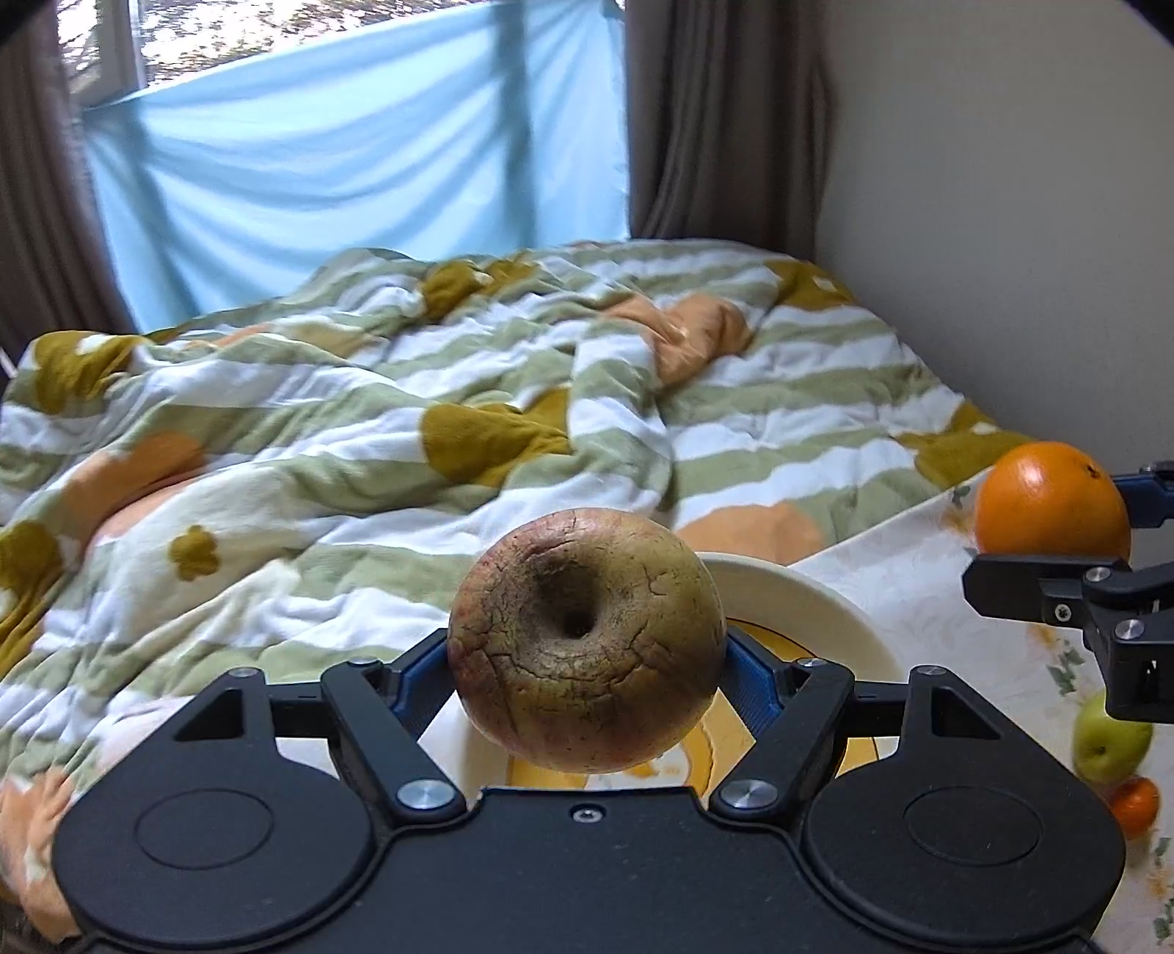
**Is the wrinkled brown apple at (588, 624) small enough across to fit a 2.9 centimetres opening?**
No.

